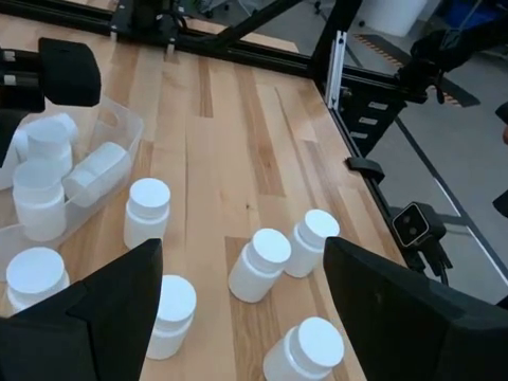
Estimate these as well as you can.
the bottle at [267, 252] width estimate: 4 centimetres
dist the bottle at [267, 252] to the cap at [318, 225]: 7 centimetres
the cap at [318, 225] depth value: 33 centimetres
